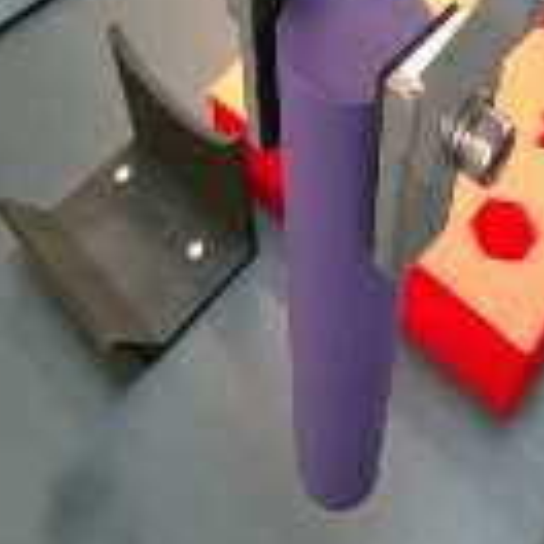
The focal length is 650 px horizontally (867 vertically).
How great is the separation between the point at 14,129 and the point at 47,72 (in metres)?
0.05

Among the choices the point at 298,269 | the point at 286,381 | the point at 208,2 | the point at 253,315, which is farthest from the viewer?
the point at 208,2

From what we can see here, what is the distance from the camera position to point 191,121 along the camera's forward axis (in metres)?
0.38

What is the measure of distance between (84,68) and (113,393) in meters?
0.23

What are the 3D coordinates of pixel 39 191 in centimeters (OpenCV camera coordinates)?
(-15.8, -4.1, 45.1)

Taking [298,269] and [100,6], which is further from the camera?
[100,6]

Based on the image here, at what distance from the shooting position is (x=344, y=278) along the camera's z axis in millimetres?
150

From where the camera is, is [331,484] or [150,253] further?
[150,253]

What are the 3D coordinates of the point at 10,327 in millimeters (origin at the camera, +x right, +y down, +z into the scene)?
(-157, 26, 396)

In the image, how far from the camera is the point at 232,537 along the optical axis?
32.0 centimetres

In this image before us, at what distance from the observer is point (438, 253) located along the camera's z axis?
0.33 m

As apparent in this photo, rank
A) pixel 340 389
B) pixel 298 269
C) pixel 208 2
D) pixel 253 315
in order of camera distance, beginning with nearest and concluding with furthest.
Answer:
pixel 298 269 → pixel 340 389 → pixel 253 315 → pixel 208 2

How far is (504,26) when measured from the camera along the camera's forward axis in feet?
0.32

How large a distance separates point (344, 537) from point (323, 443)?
0.13 meters

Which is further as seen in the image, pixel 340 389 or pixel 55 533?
pixel 55 533

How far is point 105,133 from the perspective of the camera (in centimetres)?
47.4

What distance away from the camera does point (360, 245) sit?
0.14 metres

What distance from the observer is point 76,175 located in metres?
0.46

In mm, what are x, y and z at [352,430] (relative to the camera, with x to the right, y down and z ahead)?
(25, 36, 194)

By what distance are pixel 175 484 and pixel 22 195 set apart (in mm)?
205

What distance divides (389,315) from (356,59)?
60 millimetres

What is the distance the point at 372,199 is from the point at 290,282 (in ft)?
0.13

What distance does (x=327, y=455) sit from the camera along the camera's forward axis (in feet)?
0.67
